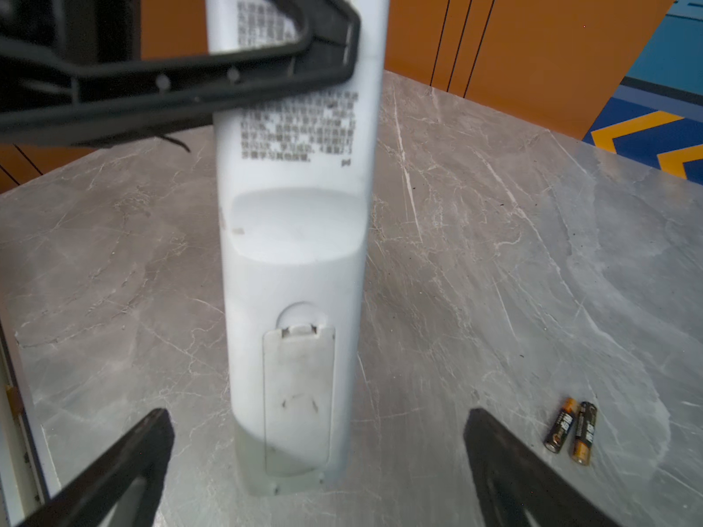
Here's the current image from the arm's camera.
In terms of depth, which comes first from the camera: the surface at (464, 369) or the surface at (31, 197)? the surface at (464, 369)
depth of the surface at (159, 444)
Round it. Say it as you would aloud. eight centimetres
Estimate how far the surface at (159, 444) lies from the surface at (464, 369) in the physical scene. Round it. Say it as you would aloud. twenty-five centimetres
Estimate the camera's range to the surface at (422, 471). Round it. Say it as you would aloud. twenty-three centimetres
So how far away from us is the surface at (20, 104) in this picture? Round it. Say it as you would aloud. five centimetres
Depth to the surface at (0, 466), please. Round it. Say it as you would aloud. twenty-one centimetres
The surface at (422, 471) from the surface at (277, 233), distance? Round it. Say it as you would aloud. twenty-two centimetres
